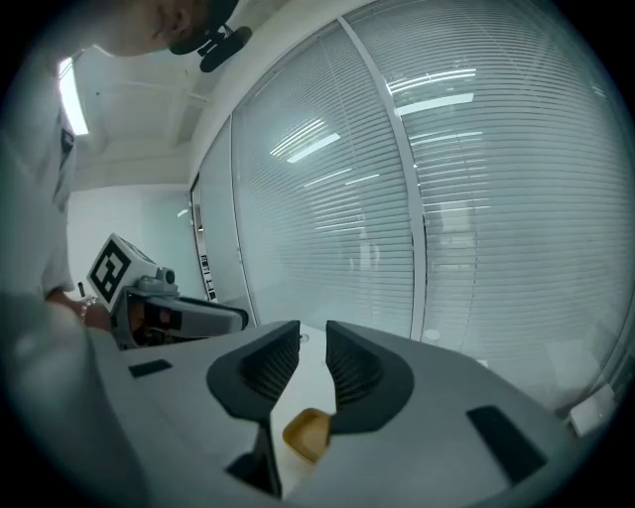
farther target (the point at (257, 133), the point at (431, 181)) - The point at (257, 133)
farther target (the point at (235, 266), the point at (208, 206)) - The point at (208, 206)
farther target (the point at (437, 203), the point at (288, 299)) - The point at (288, 299)
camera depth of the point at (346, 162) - 50.2 cm
